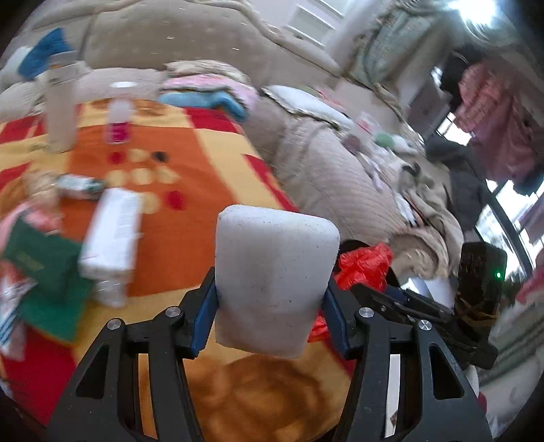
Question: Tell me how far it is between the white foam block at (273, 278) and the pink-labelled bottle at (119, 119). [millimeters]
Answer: About 349 millimeters.

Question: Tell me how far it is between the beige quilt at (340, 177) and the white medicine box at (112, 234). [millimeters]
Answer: About 939 millimeters.

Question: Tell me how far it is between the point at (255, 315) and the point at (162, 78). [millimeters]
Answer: About 1260 millimeters.

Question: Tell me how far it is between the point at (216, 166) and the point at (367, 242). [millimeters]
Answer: About 683 millimeters.

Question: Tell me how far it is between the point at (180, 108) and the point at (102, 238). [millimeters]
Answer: About 431 millimeters.

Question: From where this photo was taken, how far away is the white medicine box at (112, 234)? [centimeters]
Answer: About 15.3 centimeters.

